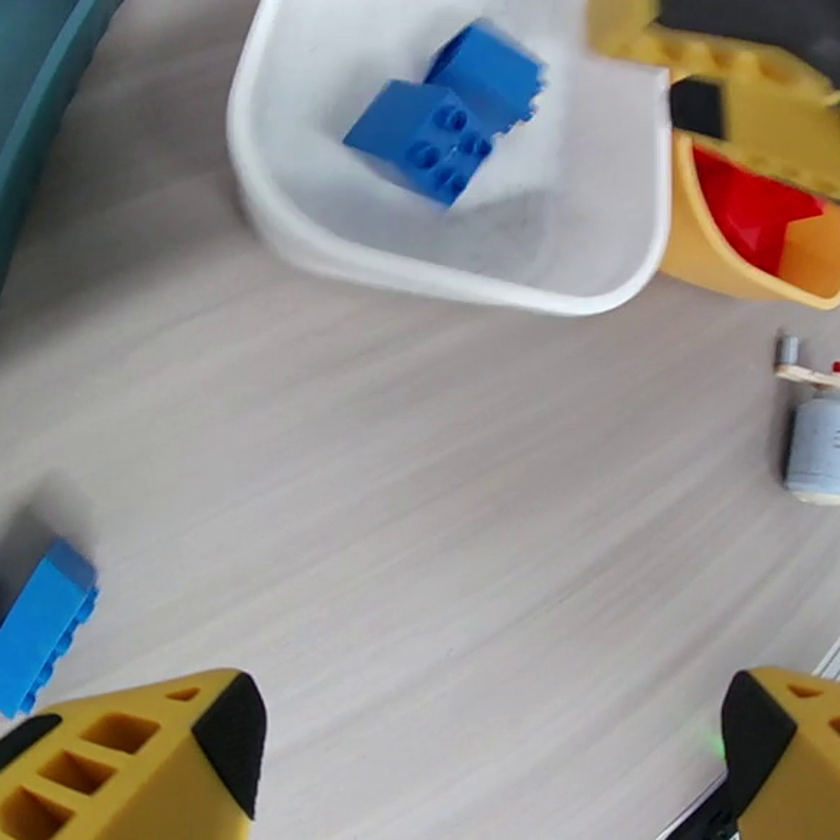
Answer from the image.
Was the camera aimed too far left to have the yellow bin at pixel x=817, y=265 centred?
yes
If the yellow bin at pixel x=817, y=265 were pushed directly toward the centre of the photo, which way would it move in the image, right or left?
left
